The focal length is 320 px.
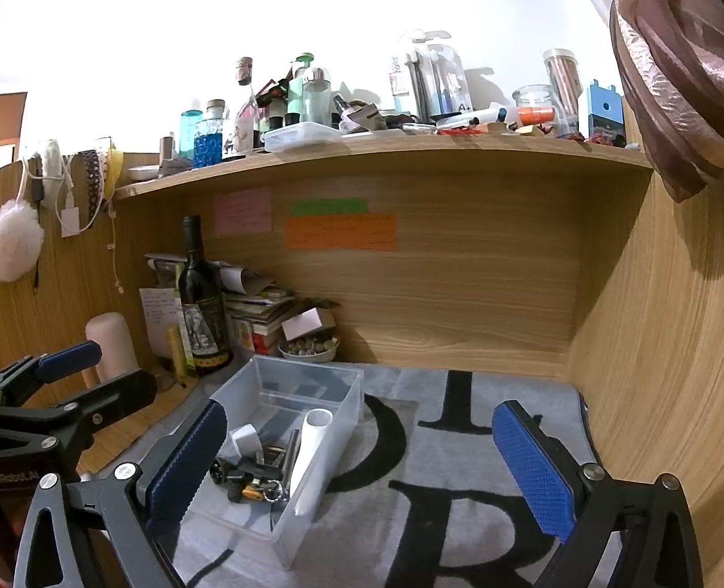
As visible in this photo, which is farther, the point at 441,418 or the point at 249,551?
the point at 441,418

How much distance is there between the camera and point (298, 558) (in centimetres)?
20.6

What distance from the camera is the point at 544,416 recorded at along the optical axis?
0.378 metres

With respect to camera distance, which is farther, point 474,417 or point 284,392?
point 284,392

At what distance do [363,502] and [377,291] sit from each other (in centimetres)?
36.1

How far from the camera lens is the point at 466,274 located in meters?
0.510

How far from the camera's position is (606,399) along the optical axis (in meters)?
0.300

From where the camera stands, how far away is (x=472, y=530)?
0.748ft

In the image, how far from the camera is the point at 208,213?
62.8 cm

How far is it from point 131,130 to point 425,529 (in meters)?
1.001

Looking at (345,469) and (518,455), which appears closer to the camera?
(518,455)

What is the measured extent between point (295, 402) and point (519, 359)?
390mm

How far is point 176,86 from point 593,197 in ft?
2.965

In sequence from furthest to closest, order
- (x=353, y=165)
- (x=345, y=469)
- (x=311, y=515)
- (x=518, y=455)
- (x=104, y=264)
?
1. (x=104, y=264)
2. (x=353, y=165)
3. (x=345, y=469)
4. (x=311, y=515)
5. (x=518, y=455)

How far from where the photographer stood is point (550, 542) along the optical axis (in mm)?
191

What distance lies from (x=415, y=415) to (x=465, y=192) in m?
0.349

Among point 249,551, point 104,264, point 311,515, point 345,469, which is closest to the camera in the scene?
point 249,551

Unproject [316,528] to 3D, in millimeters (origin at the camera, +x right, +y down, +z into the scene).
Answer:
(-43, 223, 241)

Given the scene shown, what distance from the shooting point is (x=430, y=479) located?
30.3 cm

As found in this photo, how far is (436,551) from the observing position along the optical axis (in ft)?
0.693

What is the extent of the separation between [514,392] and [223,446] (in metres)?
0.421

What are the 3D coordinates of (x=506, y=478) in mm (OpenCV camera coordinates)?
(165, 204, 288)

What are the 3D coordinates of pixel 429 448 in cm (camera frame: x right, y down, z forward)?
(8.4, 18.8, 35.2)
